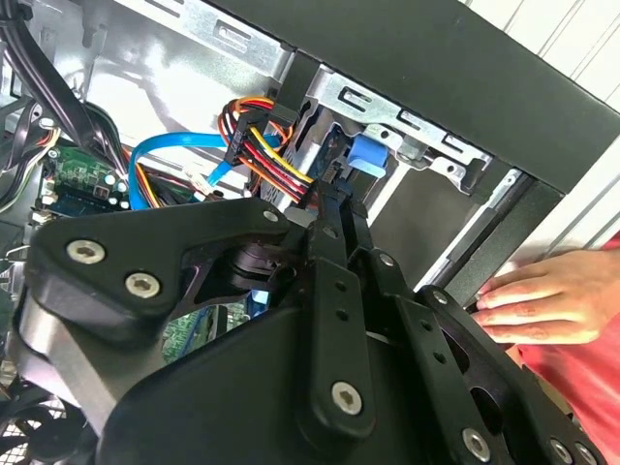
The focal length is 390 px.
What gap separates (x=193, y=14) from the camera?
11.9 centimetres

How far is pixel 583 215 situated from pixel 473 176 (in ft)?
1.05

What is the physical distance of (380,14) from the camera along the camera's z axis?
12.2 cm

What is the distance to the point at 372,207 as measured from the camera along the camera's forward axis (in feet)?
0.60

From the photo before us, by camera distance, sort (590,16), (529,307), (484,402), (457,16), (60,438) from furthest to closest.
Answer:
(529,307) > (60,438) > (590,16) > (457,16) > (484,402)

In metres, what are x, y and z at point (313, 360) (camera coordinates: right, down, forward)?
(0.001, 0.023, 0.068)

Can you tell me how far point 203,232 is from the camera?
3.55 inches

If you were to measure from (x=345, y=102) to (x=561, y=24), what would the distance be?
0.26m

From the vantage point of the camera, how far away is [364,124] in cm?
15.8

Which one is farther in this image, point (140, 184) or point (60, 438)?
point (60, 438)

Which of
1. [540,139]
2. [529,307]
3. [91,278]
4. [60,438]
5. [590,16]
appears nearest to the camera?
[91,278]

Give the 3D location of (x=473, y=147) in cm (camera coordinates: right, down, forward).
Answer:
(6.6, -3.3, 15.4)

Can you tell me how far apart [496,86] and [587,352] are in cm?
58.6

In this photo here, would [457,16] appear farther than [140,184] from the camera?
No

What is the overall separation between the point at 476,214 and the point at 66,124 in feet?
0.64

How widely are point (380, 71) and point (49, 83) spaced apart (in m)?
0.14

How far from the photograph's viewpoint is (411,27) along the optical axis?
12.5 cm

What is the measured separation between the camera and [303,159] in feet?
0.57

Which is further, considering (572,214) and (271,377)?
(572,214)

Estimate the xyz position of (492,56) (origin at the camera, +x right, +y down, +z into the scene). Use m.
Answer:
(0.064, -0.061, 0.133)

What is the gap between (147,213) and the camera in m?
0.09

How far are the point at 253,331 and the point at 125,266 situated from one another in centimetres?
2.7

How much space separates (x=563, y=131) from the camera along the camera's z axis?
0.15 m
